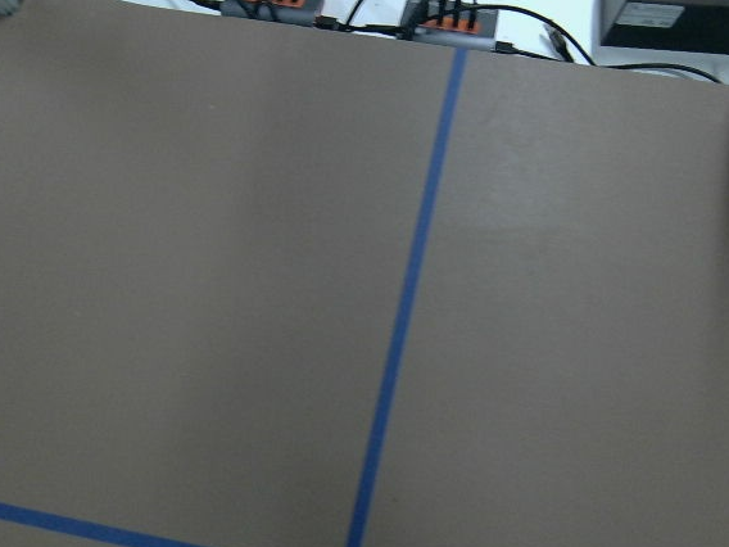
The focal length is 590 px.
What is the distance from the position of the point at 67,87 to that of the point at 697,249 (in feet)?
1.61

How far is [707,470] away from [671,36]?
354 millimetres

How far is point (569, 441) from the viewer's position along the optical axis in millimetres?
391

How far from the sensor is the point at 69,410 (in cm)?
41.2

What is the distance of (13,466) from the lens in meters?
0.41

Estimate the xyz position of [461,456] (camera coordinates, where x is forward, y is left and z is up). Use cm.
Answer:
(39.2, -6.4, -12.1)

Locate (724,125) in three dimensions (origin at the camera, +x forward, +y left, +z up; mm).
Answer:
(434, -269, 111)

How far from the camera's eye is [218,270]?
428 mm

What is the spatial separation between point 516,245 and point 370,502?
0.20 m

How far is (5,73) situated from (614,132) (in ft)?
1.56

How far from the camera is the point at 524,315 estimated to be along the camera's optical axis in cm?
41.1

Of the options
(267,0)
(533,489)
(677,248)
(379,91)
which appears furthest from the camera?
(267,0)

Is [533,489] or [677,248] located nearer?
[533,489]

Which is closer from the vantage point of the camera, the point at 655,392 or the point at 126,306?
the point at 655,392

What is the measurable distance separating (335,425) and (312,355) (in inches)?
1.97

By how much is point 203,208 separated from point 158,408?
0.477 ft

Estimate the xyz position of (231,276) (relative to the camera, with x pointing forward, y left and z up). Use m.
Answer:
(0.427, 0.095, -0.002)

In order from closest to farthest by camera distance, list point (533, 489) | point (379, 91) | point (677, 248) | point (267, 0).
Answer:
point (533, 489)
point (677, 248)
point (379, 91)
point (267, 0)

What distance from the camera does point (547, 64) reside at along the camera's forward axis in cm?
45.2

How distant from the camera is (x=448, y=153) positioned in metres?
0.44

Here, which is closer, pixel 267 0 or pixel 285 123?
pixel 285 123

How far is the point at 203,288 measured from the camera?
1.396 ft

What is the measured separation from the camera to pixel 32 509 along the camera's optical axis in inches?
15.69
